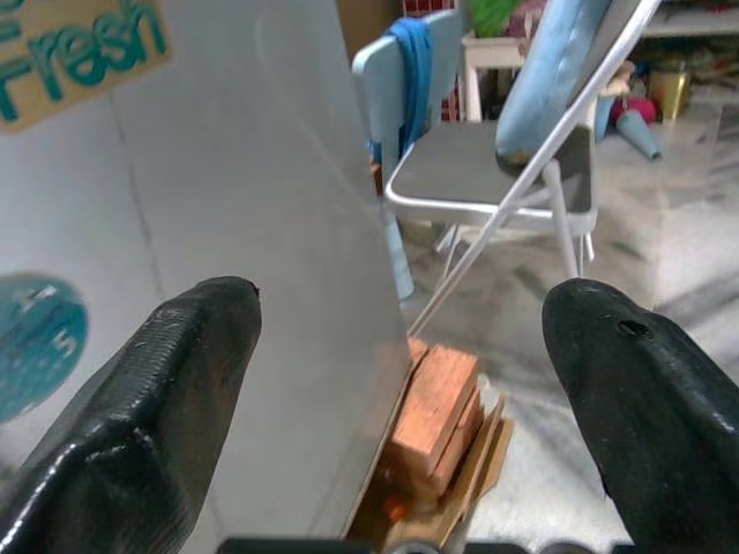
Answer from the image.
distance camera to the spot at pixel (229,293):
88 mm
camera range to the spot at pixel (81,254):
265 mm
sensor-to-spot at pixel (507,351) distance:
1065 mm
the spot at pixel (513,112) distance from lens:
829 mm
more distant: the spot at pixel (23,342) or the spot at pixel (420,210):
the spot at pixel (420,210)
camera-to-spot at pixel (562,472) distance:
847 mm
Distance (the spot at pixel (420,210), the spot at pixel (513,112)):
235 mm
